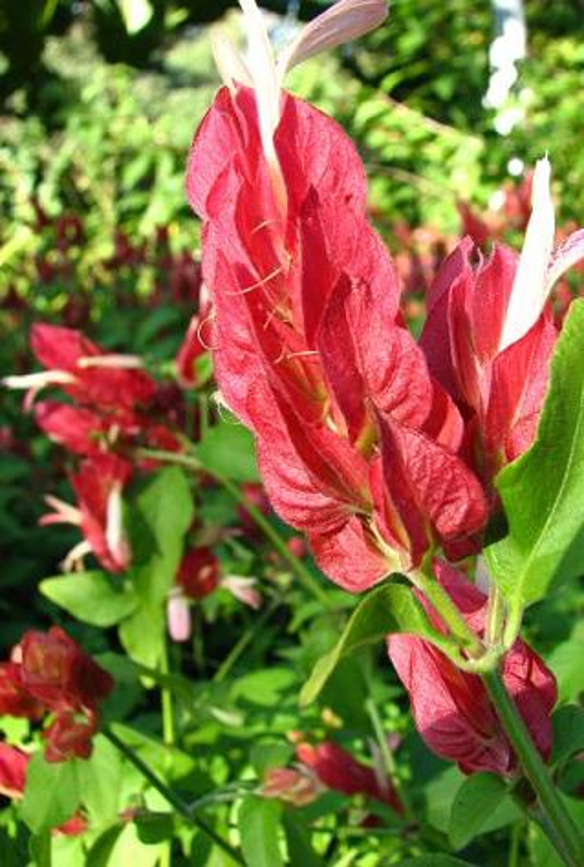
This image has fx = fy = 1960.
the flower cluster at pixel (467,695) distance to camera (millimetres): 289
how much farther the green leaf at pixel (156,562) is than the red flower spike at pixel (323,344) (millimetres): 264
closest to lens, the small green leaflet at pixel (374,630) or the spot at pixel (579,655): small green leaflet at pixel (374,630)
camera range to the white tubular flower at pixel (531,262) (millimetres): 254
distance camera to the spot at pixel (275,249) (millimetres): 249
